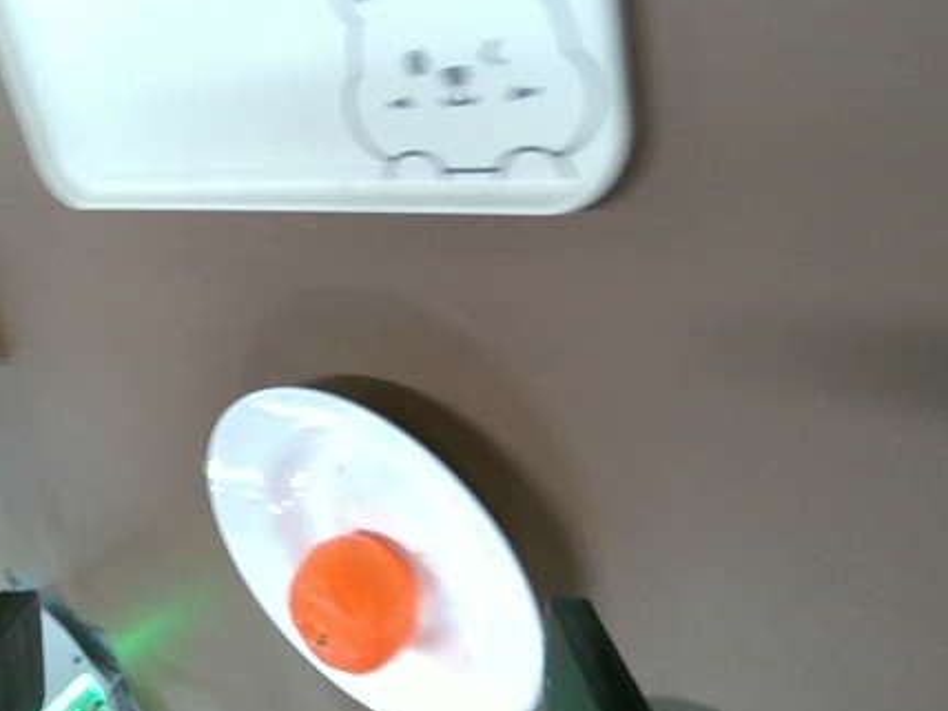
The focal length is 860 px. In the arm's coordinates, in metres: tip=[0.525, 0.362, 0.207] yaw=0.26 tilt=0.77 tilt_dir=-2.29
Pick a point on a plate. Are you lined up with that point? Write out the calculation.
Plate: at (304, 468)
Going straight down, the gripper lands at: (690, 239)
Error right in the image ~ -0.188 m
Error up in the image ~ -0.197 m
Image right, in the arm's axes = (cos(yaw), sin(yaw)) = (cos(0.26), sin(0.26)) = (0.966, 0.257)
Image up, in the arm's axes = (-sin(yaw), cos(yaw)) = (-0.257, 0.966)
Move = error right * image right + error up * image up = -0.188 * (0.966, 0.257) + (-0.197) * (-0.257, 0.966) = (-0.131, -0.239) m
Target = tip + move = (0.525, 0.362) + (-0.131, -0.239) = (0.394, 0.123) m
Length of the move = sqrt((-0.131)**2 + (-0.239)**2) = 0.273 m
Lined up (within 0.02 m)? 0.273 >= 0.02, so no
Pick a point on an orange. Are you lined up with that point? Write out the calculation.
Orange: at (355, 599)
Going straight down, the gripper lands at: (690, 239)
Error right in the image ~ -0.120 m
Error up in the image ~ -0.225 m
Image right, in the arm's axes = (cos(yaw), sin(yaw)) = (cos(0.26), sin(0.26)) = (0.966, 0.257)
Image up, in the arm's axes = (-sin(yaw), cos(yaw)) = (-0.257, 0.966)
Move = error right * image right + error up * image up = -0.120 * (0.966, 0.257) + (-0.225) * (-0.257, 0.966) = (-0.058, -0.248) m
Target = tip + move = (0.525, 0.362) + (-0.058, -0.248) = (0.467, 0.114) m
Length of the move = sqrt((-0.058)**2 + (-0.248)**2) = 0.255 m
Lined up (within 0.02 m)? 0.255 >= 0.02, so no
